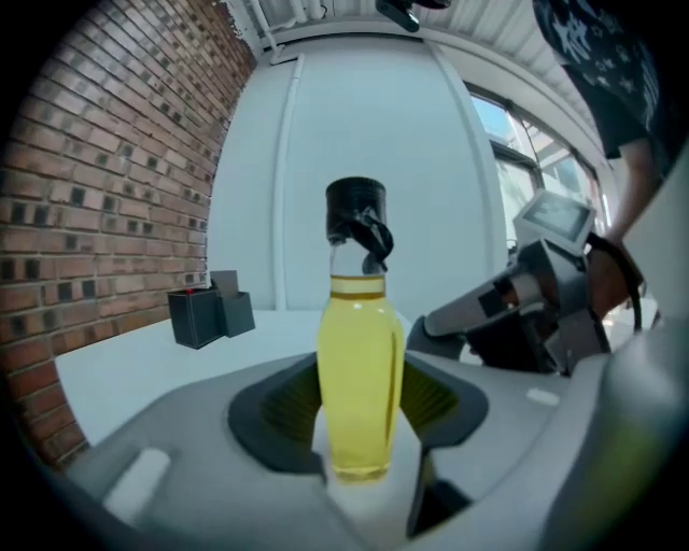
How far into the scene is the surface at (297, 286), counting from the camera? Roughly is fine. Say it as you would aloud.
Fifty-nine centimetres
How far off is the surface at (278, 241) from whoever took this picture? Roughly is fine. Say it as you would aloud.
Fifty-seven centimetres
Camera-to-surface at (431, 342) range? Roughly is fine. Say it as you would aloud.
Thirteen centimetres
